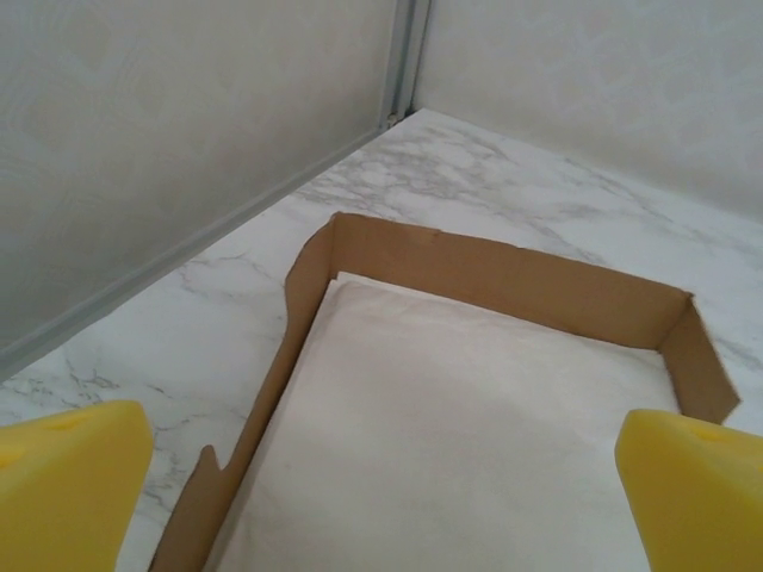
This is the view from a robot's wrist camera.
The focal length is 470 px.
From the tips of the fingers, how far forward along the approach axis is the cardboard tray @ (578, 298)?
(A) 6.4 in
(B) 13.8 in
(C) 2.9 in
A
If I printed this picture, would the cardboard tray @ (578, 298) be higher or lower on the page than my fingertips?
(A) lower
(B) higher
B
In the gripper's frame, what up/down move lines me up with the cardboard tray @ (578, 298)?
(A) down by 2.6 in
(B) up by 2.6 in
A
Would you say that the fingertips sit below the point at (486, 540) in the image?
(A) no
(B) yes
A
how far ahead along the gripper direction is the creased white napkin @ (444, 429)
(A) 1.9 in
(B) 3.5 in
B
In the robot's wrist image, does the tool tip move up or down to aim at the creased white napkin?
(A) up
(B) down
B
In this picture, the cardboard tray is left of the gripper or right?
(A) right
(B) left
A
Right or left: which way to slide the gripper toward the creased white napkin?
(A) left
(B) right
B
